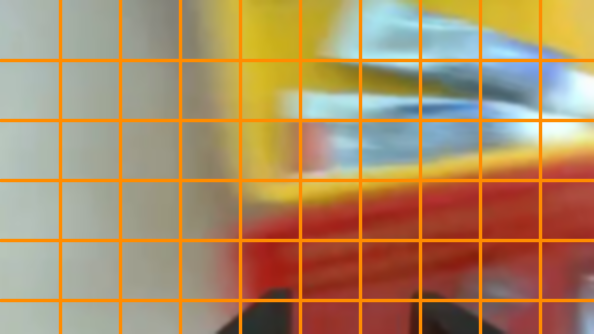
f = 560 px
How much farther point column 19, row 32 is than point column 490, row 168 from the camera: 7.5 centimeters.
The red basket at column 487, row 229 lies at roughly 16.7 centimeters from the camera.
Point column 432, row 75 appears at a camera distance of 20.7 centimeters.
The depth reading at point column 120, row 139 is 20.5 centimeters.
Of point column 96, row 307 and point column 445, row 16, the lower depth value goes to point column 96, row 307.
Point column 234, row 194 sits 19.9 centimeters from the camera.
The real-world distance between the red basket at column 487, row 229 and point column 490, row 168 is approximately 3.0 centimeters.
